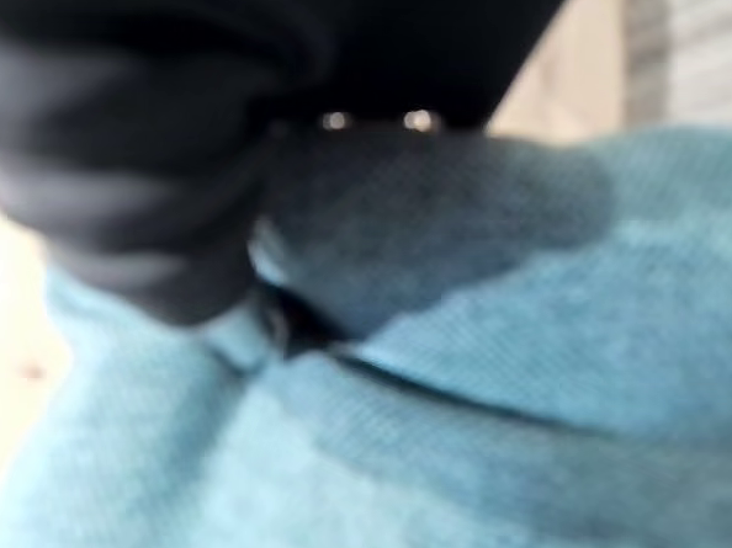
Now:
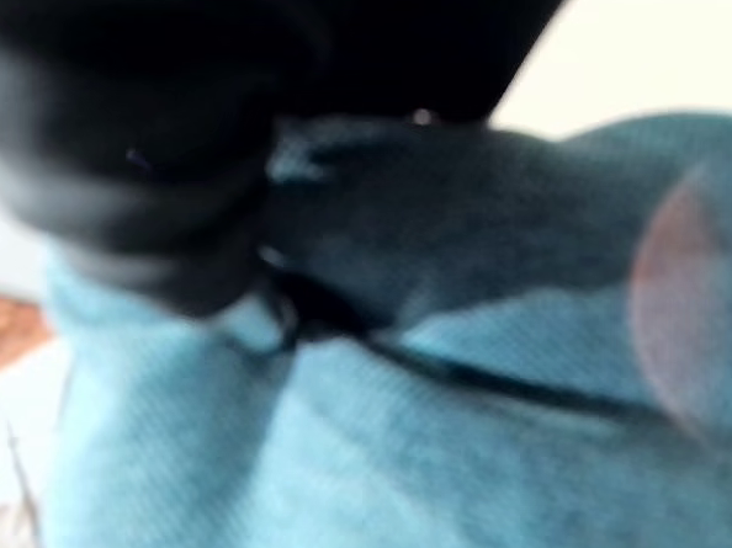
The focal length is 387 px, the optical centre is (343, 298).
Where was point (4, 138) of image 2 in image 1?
on the gripper
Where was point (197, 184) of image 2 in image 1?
on the gripper
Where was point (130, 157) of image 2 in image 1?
on the gripper
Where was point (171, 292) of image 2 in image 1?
on the gripper
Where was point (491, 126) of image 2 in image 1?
on the gripper
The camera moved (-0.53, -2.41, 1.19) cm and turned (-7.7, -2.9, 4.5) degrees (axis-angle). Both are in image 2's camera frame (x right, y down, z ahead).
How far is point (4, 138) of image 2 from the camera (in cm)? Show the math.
Match in image 1: it moves with the camera, so can't triangulate
Depth by eye: about 4.4 cm
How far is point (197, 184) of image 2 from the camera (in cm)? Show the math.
Match in image 1: it moves with the camera, so can't triangulate
Depth by eye: about 5.7 cm
